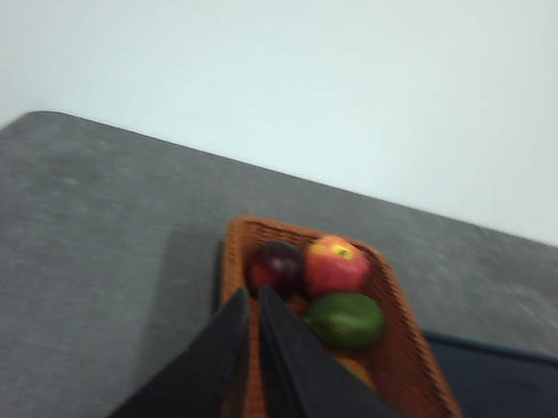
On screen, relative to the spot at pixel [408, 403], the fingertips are higher.
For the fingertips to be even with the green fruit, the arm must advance 25 centimetres.
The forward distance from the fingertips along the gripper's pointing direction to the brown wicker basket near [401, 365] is 22 centimetres.
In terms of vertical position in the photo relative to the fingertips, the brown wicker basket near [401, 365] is further down.
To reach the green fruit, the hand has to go right.
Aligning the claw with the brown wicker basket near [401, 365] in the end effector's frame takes 13 centimetres to the right and 22 centimetres down.
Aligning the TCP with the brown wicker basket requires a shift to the right.
